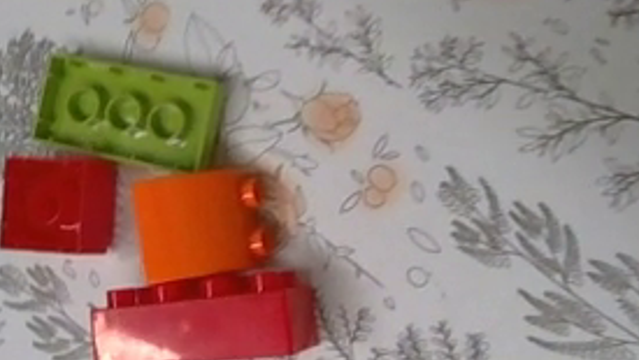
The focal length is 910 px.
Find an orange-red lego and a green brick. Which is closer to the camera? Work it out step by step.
Orange-red lego: pixel (200, 221), depth ≈ 27.7 cm
Green brick: pixel (112, 110), depth ≈ 30.8 cm
Comparison: 27.7 < 30.8
Closer: orange-red lego
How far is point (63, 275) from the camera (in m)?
0.319
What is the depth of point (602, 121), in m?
0.265
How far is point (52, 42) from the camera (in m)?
0.331
